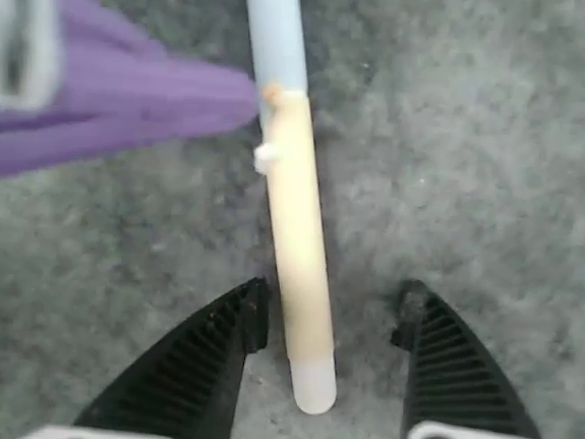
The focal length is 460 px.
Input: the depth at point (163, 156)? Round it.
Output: 0.12 m
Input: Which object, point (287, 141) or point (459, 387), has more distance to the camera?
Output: Point (287, 141)
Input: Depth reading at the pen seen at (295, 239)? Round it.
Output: 0.11 m
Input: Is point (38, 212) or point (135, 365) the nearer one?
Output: Point (135, 365)
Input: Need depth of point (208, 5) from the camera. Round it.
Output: 0.12 m
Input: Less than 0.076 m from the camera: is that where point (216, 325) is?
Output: No
